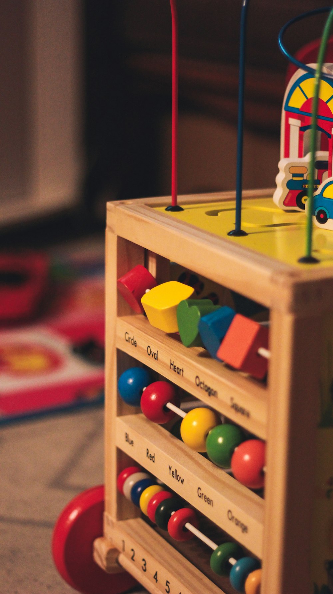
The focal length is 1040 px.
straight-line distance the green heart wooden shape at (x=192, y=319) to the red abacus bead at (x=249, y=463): 0.097 m
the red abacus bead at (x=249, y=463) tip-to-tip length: 0.029 m
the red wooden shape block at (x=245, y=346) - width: 0.031 m
